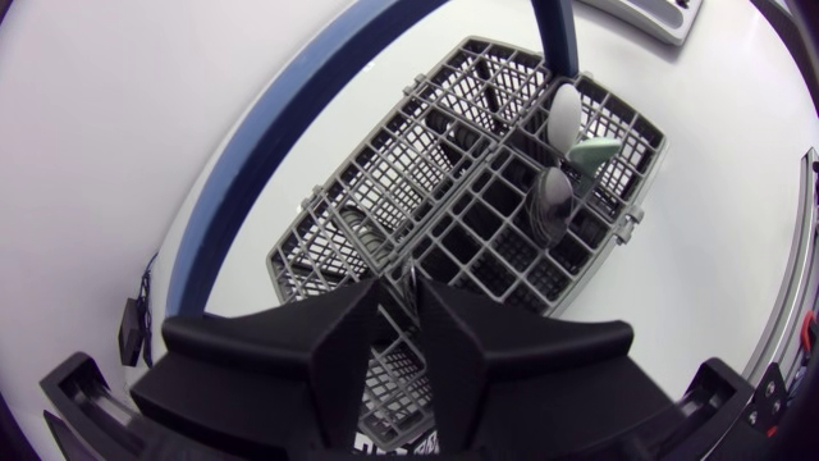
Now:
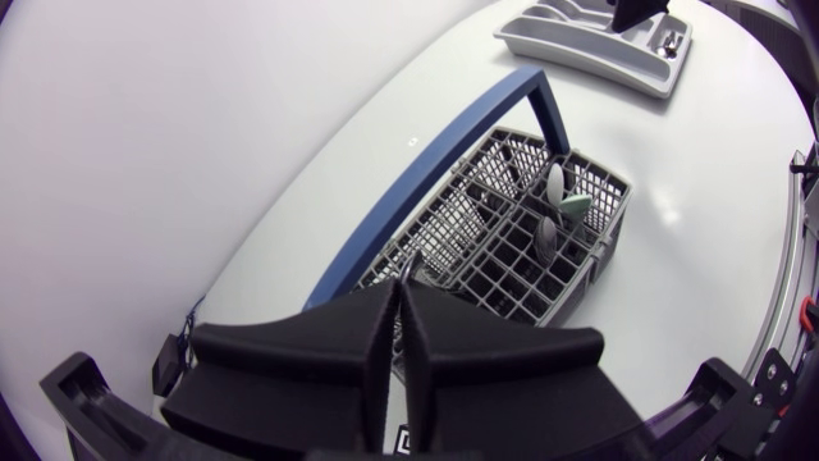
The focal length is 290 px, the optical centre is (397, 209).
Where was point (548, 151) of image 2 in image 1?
[546, 72]
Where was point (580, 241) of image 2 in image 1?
[595, 209]
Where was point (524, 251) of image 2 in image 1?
[509, 218]
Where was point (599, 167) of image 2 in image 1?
[623, 102]
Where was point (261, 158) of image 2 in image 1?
[205, 94]
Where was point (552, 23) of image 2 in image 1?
out of view
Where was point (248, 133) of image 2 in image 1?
[191, 69]
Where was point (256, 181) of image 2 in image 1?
[201, 120]
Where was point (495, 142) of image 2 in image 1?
[469, 56]
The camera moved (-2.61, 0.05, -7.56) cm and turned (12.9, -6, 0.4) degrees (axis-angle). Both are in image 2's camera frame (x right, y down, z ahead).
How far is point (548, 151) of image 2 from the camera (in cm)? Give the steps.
Same point in image 1: (546, 72)
Lens distortion: too large to triangulate
Estimated depth ≈ 21.8 cm
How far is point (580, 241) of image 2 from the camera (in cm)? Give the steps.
Same point in image 1: (595, 209)
Lens distortion: too large to triangulate
Estimated depth ≈ 17.5 cm
